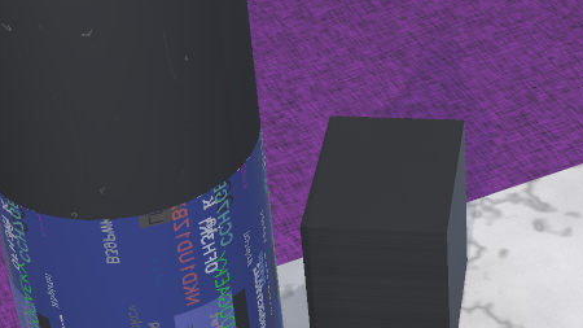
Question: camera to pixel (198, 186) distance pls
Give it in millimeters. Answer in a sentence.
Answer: The camera is 486 millimeters from pixel (198, 186).

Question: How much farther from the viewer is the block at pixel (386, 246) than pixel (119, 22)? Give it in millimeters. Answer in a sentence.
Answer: It's 160 millimeters farther away.

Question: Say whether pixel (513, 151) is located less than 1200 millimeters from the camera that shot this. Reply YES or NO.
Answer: NO

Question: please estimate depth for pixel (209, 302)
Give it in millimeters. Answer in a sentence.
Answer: That's 510 millimeters.

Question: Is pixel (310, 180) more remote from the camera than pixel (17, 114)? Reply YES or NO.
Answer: YES

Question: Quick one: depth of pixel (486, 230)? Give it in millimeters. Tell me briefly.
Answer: Close to 715 millimeters.

